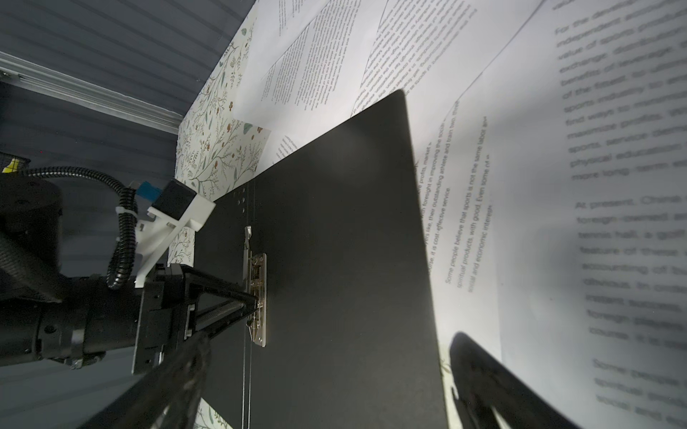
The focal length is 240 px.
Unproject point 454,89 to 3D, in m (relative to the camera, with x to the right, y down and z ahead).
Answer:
(0.082, -0.074, 0.158)

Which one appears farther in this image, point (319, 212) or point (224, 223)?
point (224, 223)

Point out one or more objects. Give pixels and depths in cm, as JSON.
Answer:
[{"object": "files", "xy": [557, 148], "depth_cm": 11.9}]

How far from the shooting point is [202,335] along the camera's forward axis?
0.09m

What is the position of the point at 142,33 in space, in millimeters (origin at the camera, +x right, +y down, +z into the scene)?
(-404, -352, 515)

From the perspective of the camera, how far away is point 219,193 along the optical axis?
1.454ft

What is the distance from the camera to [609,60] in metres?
0.11

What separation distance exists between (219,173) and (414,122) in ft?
1.27

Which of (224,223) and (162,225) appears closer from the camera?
(162,225)

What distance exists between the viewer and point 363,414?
180 millimetres

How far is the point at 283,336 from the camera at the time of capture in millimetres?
258

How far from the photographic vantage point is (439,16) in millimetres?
172

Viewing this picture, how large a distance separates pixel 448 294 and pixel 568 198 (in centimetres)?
7.5

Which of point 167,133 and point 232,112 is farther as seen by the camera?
point 167,133

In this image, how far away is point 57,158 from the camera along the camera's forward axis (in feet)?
1.93

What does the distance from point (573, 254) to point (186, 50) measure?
2.398ft

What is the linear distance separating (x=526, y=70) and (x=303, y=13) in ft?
0.90

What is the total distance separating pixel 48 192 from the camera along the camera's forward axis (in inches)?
6.46
